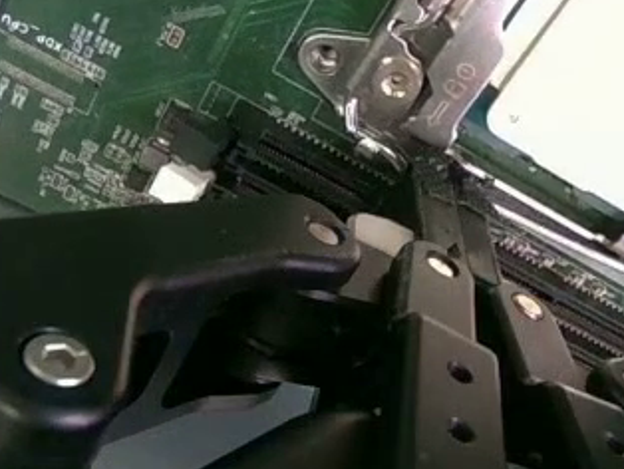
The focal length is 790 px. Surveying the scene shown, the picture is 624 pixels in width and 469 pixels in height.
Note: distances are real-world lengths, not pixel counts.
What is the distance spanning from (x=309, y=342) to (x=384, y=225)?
0.03 m

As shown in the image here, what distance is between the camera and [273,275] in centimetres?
10.1

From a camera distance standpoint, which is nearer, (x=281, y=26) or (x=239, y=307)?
(x=239, y=307)

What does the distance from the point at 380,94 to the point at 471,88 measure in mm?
16

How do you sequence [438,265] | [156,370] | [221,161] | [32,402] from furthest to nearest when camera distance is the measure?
[221,161] > [438,265] > [156,370] > [32,402]

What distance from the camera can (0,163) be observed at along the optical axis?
0.17 meters

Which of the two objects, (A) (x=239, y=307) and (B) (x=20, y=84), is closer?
(A) (x=239, y=307)

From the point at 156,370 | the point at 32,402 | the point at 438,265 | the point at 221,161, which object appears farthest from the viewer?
the point at 221,161

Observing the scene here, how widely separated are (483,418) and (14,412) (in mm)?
48

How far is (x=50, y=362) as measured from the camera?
71 millimetres

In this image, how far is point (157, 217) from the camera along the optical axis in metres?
0.10

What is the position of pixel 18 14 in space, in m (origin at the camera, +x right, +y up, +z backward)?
(-0.053, 0.040, -0.148)

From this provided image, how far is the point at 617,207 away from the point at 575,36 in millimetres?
37

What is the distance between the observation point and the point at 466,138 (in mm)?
144

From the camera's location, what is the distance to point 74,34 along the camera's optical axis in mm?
148

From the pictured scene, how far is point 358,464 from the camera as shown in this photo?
80 mm

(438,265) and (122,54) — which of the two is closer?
(438,265)

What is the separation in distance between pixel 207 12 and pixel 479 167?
5.7 cm

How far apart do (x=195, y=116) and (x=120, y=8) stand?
0.076 ft

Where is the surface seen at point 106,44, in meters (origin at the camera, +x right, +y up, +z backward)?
(-0.037, 0.035, -0.149)

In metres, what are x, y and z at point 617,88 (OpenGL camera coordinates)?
(0.053, 0.025, -0.133)

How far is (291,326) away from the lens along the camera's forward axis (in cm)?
10.8

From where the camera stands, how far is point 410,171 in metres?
0.15
